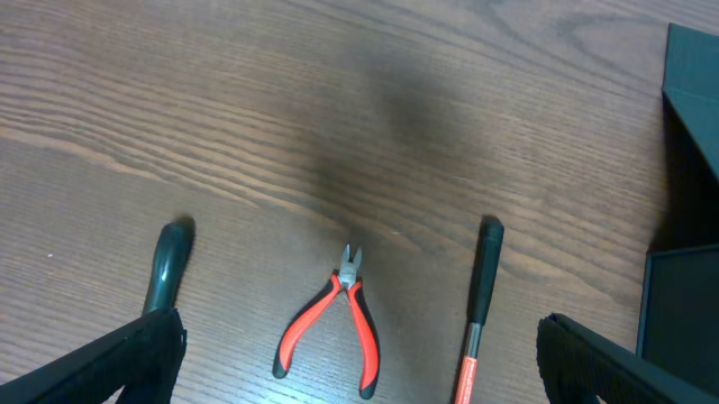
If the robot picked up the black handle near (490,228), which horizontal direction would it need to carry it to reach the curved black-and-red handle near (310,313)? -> left
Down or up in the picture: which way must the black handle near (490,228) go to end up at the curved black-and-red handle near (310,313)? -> down
